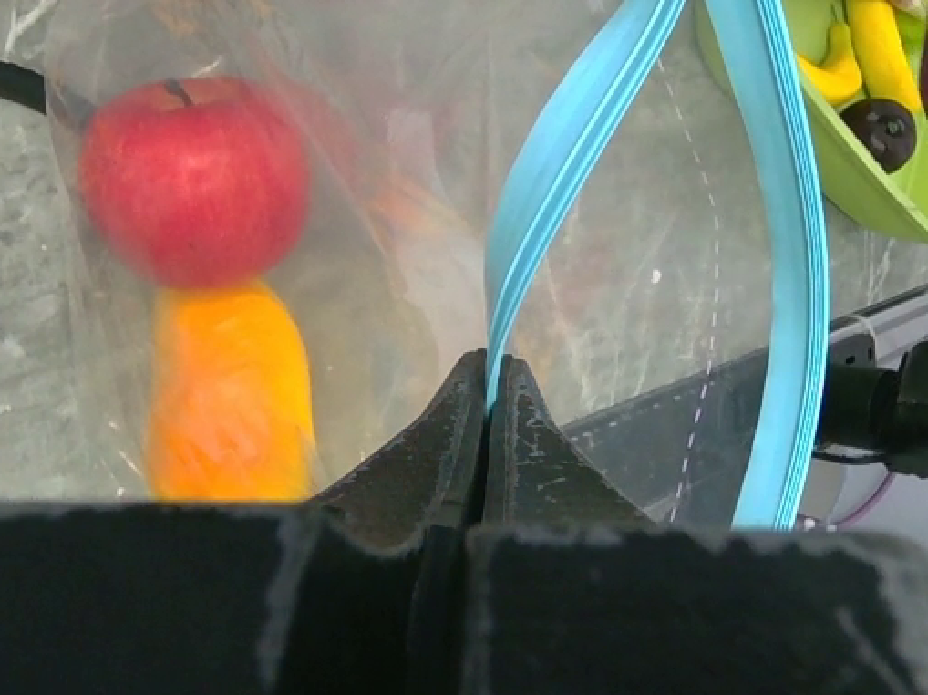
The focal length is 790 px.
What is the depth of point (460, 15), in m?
0.412
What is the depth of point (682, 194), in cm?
52.9
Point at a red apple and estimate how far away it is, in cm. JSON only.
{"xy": [194, 168], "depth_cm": 26.1}
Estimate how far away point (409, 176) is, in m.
0.393
